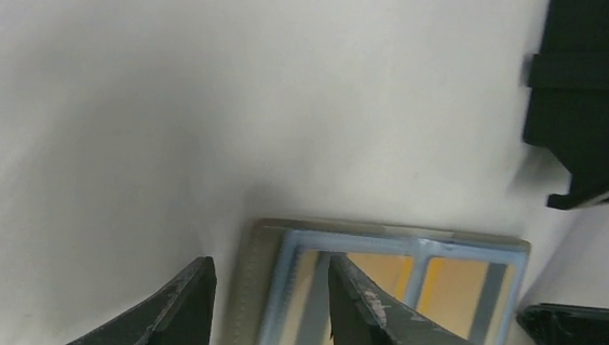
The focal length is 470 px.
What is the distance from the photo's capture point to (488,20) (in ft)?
0.648

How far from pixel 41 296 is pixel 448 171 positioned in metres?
0.159

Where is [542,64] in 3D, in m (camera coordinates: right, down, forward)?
(0.101, -0.045, 0.207)

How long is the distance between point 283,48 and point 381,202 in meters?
0.072

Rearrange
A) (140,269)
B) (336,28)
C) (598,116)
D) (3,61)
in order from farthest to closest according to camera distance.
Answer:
(598,116), (336,28), (140,269), (3,61)

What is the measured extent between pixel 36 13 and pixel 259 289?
0.104 meters

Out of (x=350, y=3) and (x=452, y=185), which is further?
(x=452, y=185)

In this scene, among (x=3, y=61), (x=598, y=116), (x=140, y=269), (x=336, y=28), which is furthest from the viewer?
(x=598, y=116)

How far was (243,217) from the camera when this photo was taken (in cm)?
15.2

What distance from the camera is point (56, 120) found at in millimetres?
117

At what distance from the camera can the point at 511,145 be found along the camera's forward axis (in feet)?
0.728

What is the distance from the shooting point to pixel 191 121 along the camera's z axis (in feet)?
0.449

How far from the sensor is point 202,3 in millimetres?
133

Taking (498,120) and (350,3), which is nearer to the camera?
(350,3)

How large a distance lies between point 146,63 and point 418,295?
0.138 metres

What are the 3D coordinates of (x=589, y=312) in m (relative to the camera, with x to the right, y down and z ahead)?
(0.133, 0.066, 0.221)

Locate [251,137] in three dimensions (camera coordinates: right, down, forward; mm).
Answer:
(-17, -11, 148)

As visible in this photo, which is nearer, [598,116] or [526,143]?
[598,116]

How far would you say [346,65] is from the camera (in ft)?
0.536

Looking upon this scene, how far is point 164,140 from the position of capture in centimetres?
13.3

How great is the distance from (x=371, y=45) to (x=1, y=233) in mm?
129

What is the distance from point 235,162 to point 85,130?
0.148ft

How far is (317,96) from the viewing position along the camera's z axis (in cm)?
15.9
